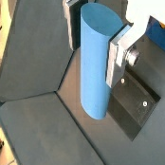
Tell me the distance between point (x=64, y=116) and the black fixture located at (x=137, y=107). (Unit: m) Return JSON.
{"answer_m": 0.259}
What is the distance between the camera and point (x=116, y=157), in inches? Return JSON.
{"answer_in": 17.3}
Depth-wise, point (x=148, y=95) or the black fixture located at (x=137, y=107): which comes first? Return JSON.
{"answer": "point (x=148, y=95)"}
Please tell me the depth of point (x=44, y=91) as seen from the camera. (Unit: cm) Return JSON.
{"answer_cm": 57.2}
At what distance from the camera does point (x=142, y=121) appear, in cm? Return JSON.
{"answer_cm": 38.5}
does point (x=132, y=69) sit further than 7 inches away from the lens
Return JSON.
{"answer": true}
